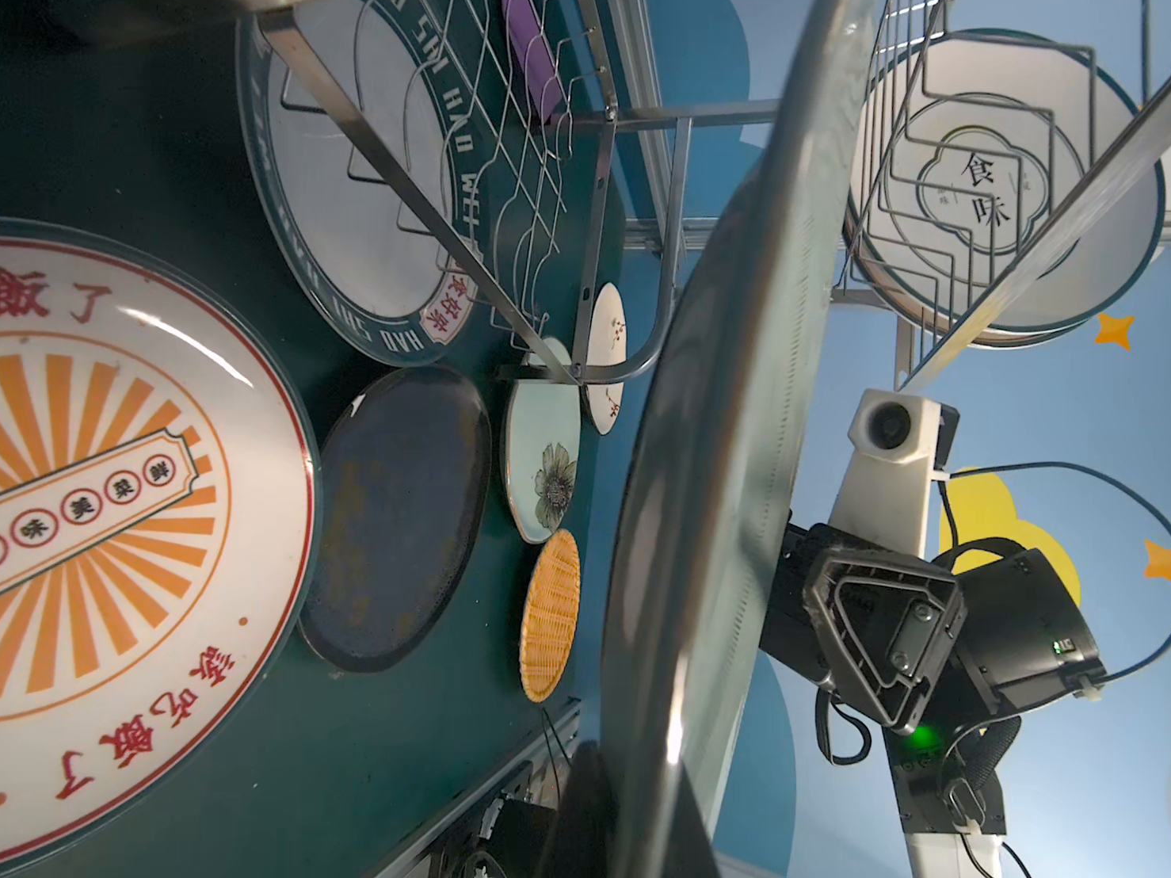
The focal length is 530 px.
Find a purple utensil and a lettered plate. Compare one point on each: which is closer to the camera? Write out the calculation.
Purple utensil: at (528, 41), depth ≈ 42.9 cm
Lettered plate: at (95, 457), depth ≈ 17.7 cm
Comparison: 17.7 < 42.9
Closer to the camera: lettered plate
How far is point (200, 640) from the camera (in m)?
0.216
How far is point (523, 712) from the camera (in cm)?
59.7
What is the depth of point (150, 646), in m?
0.200
